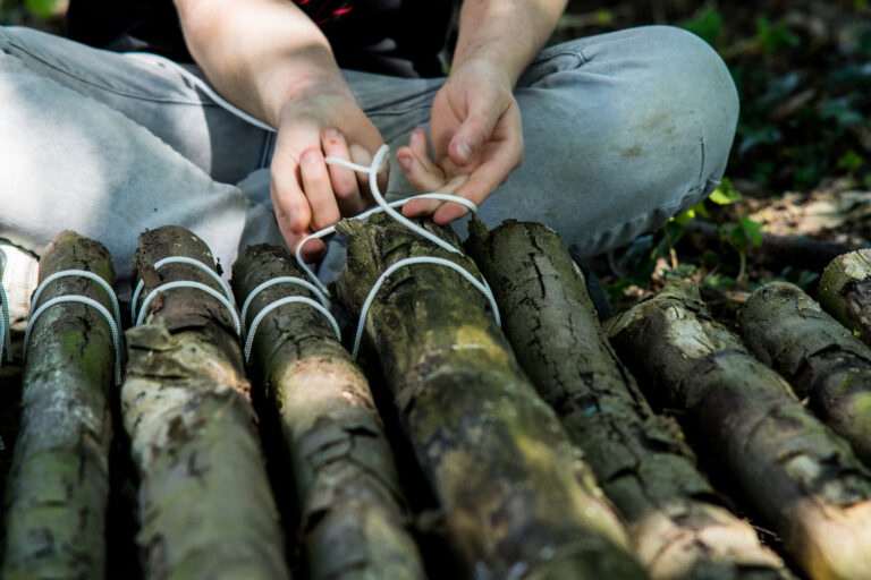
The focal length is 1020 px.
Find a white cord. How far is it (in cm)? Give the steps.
Pixel: (363, 215)
Edges: (132, 56), (496, 307)
Span in pixels = sqrt((496 - 132)^2 + (307 - 56)^2) = 442 px
True span ≈ 36.0 cm
Distance = focal length * true span / span in pixels = 1020 * 36.0 / 442 = 83.1 cm
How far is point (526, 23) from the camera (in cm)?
98.7
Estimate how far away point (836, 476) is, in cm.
65.8
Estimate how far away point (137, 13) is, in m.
1.14
